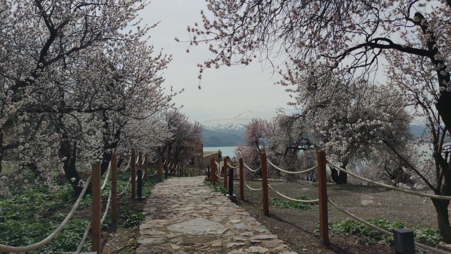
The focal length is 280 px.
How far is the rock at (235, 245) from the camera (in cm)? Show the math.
Edges: (226, 246), (245, 244)
True size ≈ 31.8 cm
Size in pixels = √((245 − 226)² + (246 − 244)²) = 19 px
Depth = focal length × true size / size in pixels = 280 × 31.8 / 19 = 468.6 cm
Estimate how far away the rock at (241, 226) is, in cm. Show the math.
Edges: (234, 226), (247, 226)
True size ≈ 25.6 cm
Size in pixels = 247 − 234 = 13 px
Depth = focal length × true size / size in pixels = 280 × 25.6 / 13 = 551.4 cm
